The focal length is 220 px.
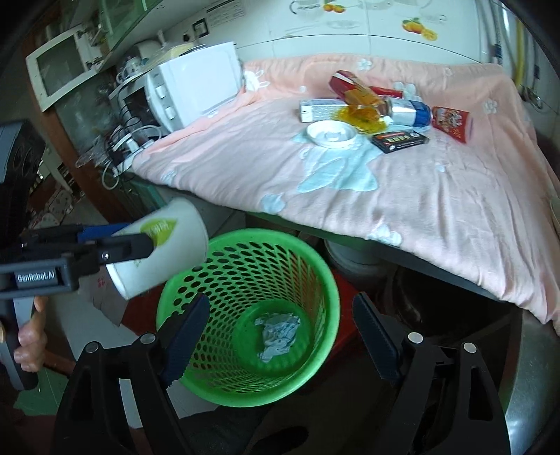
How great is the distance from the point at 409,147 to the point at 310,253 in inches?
10.96

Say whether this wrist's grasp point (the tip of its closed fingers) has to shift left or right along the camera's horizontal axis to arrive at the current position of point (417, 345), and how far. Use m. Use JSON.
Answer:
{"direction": "right", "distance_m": 0.053}

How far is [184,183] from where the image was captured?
347 mm

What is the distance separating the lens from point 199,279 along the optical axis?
14.31 inches

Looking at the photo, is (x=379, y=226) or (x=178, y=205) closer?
(x=178, y=205)

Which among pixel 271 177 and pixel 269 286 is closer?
pixel 271 177

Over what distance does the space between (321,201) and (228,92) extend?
1.873 ft

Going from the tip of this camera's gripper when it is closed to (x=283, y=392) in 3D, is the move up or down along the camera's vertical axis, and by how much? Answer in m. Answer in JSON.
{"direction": "down", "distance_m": 0.135}

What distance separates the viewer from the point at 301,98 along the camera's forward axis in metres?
0.57

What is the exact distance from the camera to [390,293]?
0.56 meters

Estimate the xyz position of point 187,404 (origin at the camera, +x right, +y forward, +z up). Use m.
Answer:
(-0.401, 0.668, -0.721)

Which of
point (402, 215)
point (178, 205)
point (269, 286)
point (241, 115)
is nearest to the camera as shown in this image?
point (178, 205)

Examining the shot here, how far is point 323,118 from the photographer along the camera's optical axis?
0.42m

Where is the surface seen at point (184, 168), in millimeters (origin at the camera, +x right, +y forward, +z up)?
(-186, 382, 138)

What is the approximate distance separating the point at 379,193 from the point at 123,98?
920mm

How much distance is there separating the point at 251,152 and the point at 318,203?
20.2 cm

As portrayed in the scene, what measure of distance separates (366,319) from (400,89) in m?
0.61

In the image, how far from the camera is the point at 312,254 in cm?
29.8

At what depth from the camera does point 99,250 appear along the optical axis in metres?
0.10

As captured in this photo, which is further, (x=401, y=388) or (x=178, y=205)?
(x=178, y=205)

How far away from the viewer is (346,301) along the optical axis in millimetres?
485

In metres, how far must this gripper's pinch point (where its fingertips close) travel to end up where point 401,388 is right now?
0.09

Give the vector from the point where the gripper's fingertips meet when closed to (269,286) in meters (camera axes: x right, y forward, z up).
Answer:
(-0.022, 0.327, -0.066)

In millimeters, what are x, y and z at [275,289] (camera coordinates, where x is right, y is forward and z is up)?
(-9, 464, -111)

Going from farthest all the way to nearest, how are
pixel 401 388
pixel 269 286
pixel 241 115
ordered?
pixel 241 115, pixel 269 286, pixel 401 388

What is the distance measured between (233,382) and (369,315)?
0.959ft

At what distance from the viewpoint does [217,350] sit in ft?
1.23
